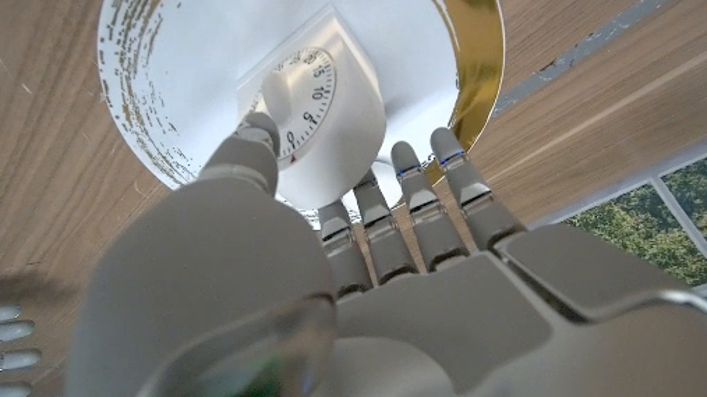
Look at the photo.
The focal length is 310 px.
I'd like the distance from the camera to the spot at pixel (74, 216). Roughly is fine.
28 centimeters.
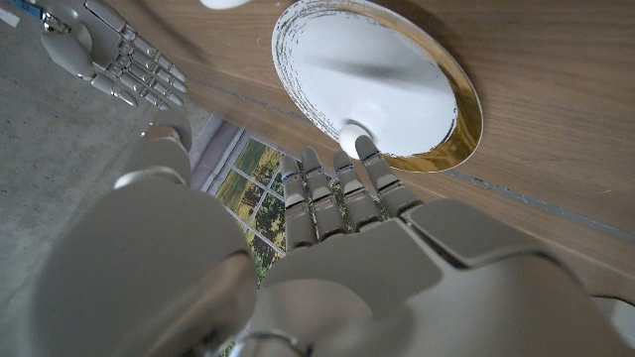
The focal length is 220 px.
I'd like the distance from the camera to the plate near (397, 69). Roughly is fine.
21 centimeters.
